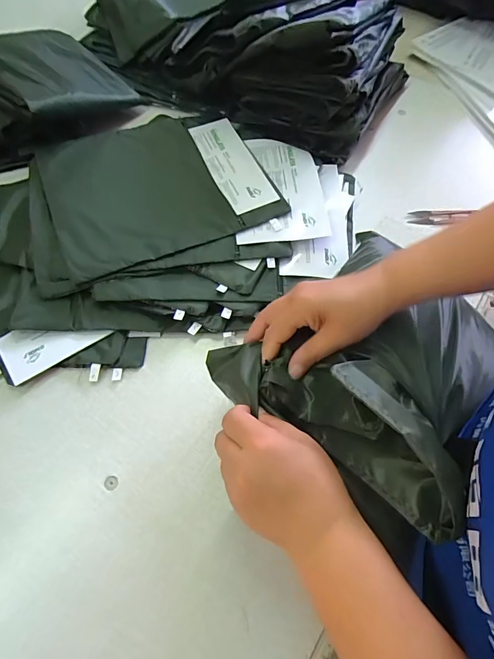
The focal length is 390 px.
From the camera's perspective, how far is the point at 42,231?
0.499 meters

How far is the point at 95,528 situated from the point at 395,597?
0.280 meters

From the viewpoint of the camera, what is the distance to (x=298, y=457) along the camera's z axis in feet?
0.889

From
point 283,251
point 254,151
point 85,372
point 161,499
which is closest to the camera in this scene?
point 161,499

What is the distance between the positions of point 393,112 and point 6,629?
2.882 ft

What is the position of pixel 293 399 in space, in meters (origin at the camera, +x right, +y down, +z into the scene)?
(0.041, 0.061, 0.336)

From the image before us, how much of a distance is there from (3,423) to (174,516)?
0.211 m

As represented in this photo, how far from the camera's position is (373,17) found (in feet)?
1.989

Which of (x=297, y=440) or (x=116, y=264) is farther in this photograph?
(x=116, y=264)

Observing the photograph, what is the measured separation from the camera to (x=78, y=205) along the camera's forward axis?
512mm

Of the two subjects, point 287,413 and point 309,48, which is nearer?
point 287,413

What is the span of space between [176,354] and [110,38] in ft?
2.129

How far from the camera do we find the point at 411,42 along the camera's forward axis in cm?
76.8

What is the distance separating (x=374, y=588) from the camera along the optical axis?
0.766 ft

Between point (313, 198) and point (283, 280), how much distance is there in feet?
0.468

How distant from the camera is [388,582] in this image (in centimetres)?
23.6

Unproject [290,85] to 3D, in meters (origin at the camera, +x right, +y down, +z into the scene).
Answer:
(0.061, -0.347, 0.549)

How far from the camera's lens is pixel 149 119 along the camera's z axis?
0.632 m

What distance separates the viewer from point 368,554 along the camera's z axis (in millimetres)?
244

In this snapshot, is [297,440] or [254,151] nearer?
[297,440]

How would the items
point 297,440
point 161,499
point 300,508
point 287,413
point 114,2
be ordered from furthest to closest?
1. point 114,2
2. point 161,499
3. point 287,413
4. point 297,440
5. point 300,508

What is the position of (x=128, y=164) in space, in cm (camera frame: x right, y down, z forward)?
(-17.1, -23.8, 55.8)

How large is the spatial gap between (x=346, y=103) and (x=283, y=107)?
91 mm
